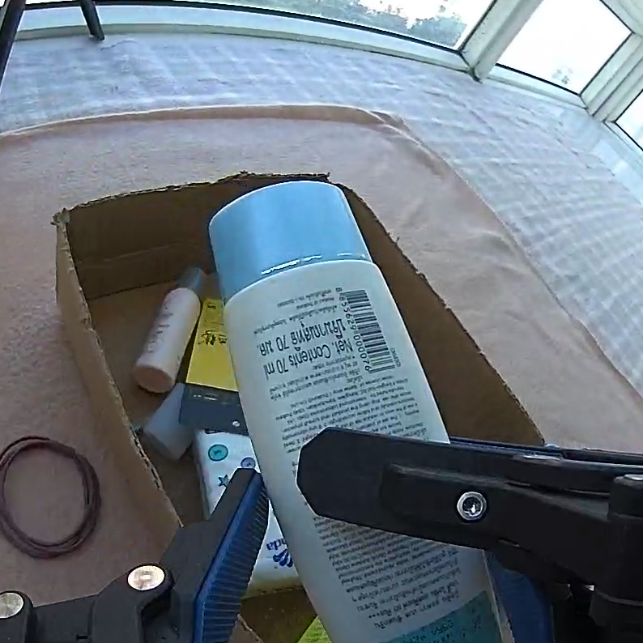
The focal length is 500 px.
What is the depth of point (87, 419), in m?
0.201
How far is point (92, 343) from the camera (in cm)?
15.7
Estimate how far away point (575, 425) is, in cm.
36.8
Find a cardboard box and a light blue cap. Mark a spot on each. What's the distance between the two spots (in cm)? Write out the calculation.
Cardboard box: pixel (120, 252), depth ≈ 22.2 cm
Light blue cap: pixel (282, 227), depth ≈ 12.9 cm
Offset across the image ≈ 10.2 cm
Depth offset = 22.2 − 12.9 = 9.3 cm
Straight-line distance = √(offset across the image² + depth offset²) = √(10.2² + 9.3²) = 13.8 cm
